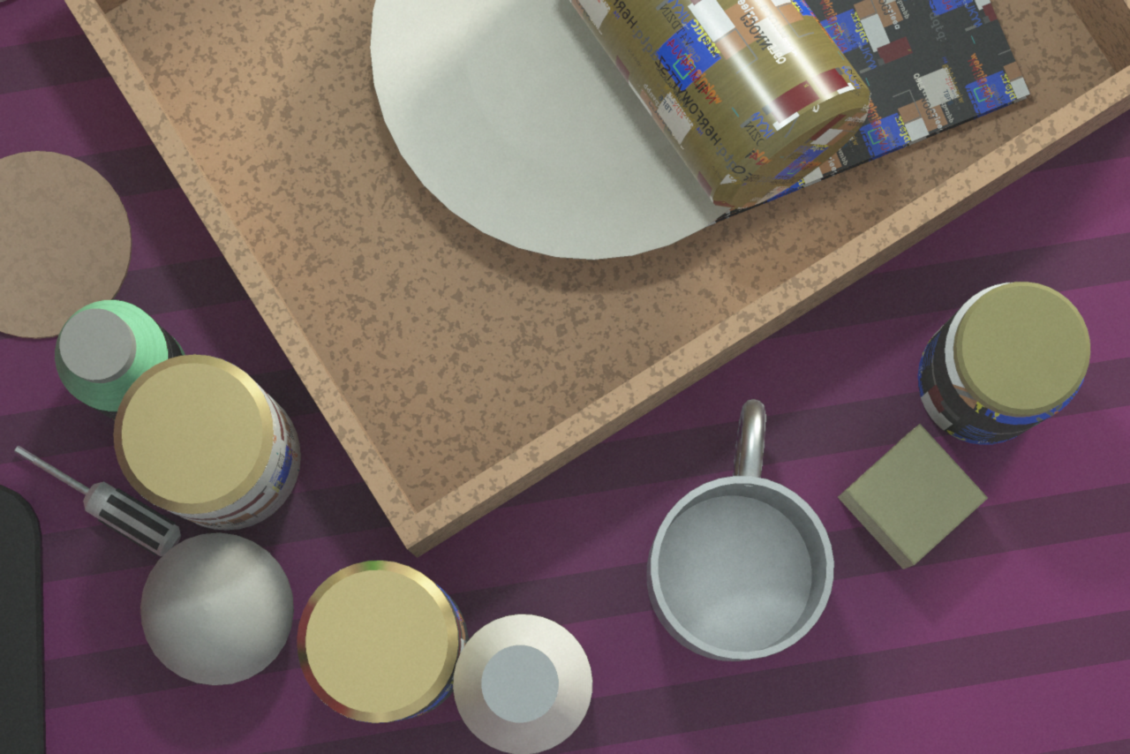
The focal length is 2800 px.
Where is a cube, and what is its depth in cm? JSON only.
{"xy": [912, 497], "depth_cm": 122.4}
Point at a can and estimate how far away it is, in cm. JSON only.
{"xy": [380, 642], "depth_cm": 114.1}
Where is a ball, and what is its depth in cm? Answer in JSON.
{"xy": [216, 608], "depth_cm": 119.8}
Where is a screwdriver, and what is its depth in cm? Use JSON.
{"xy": [120, 511], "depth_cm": 125.3}
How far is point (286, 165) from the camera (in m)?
1.28
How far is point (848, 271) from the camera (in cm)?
120.6
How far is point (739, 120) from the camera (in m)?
1.18
